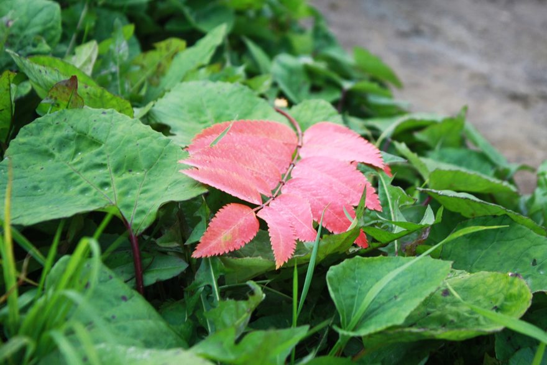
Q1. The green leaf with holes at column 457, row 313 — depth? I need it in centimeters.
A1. 40

